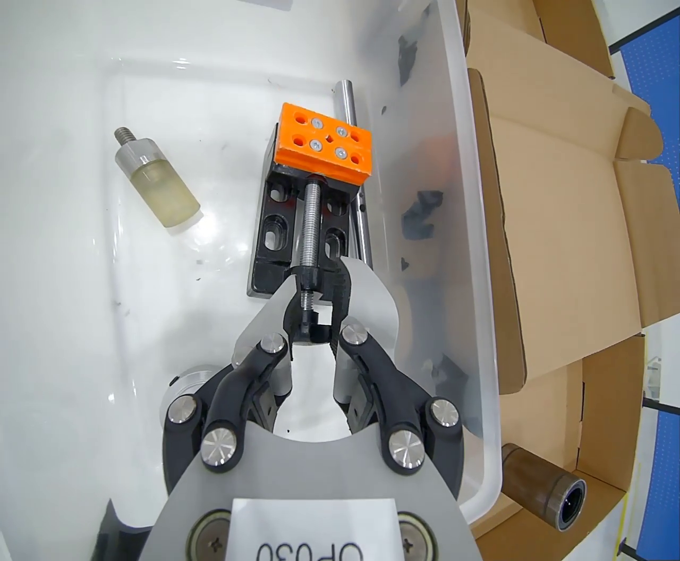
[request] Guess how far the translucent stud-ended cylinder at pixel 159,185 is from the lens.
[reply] 0.144m
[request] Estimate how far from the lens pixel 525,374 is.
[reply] 0.113m
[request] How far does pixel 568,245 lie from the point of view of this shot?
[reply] 0.217m
